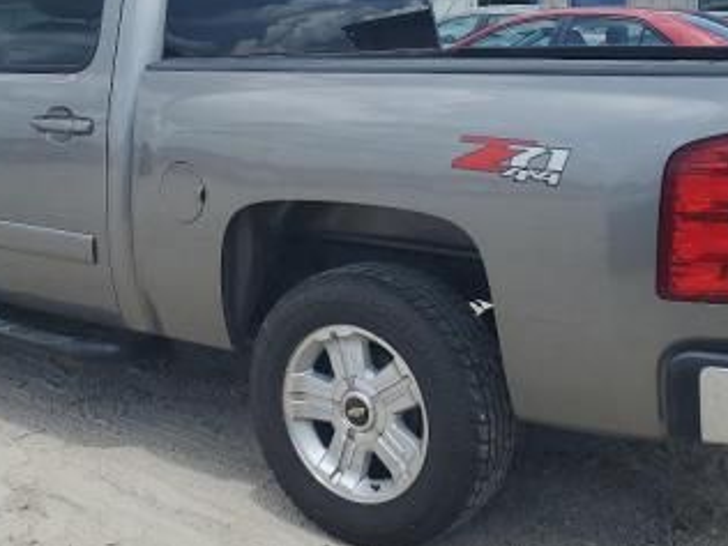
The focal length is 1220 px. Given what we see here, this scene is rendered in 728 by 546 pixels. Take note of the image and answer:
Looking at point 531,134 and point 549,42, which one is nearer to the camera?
point 531,134

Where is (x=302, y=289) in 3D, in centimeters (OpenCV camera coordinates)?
(-18, 5, 361)

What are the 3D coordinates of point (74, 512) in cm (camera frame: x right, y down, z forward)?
(-92, 76, 389)

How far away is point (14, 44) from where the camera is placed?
4.34 meters

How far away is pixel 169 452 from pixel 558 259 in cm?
191

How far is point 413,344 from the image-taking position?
3.32m

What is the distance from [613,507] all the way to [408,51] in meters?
1.94

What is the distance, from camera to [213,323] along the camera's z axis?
389 centimetres

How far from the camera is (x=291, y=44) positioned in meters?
4.38

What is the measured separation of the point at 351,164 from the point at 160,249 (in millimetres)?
829

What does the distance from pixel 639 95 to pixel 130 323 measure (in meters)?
1.98

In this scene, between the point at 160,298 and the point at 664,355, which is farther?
the point at 160,298

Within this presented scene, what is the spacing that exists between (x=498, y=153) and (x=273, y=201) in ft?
2.68

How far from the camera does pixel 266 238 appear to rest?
12.5 feet

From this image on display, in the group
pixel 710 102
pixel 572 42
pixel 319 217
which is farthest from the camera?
pixel 572 42

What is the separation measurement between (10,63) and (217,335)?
1.32m

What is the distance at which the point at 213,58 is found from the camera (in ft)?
13.1

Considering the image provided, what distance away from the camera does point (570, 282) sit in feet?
9.98

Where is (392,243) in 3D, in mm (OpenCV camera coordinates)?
(85, -90, 3621)

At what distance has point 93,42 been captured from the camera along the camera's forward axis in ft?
13.3

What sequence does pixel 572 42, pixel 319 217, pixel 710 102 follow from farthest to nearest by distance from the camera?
pixel 572 42 → pixel 319 217 → pixel 710 102

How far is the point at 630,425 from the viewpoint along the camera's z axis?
3.12m

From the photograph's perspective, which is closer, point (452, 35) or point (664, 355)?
point (664, 355)
